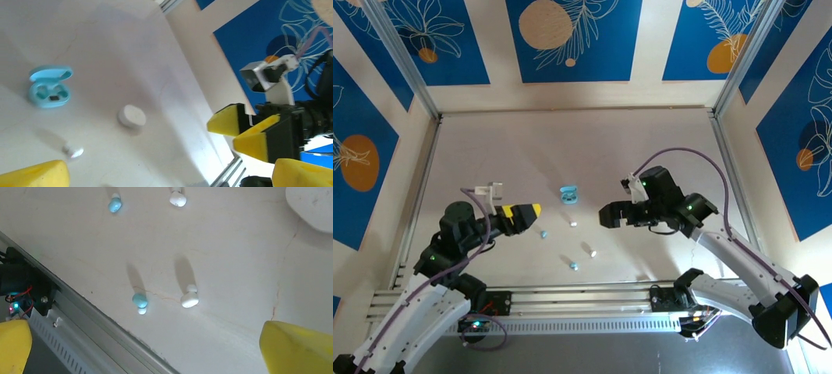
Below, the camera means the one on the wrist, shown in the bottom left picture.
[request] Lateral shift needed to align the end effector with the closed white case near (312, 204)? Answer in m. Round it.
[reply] 0.13m to the right, approximately.
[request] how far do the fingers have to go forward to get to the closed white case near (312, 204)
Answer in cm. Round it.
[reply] Roughly 11cm ahead of the tips.
